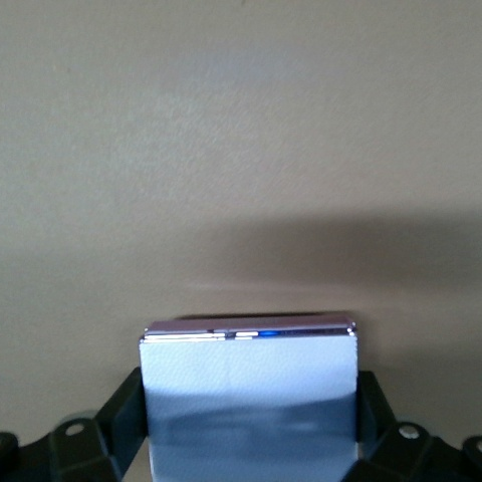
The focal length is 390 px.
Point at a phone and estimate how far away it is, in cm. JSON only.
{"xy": [251, 394], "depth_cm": 14.0}
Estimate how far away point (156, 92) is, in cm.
14.4
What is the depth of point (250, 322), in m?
0.15
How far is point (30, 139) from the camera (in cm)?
14.9
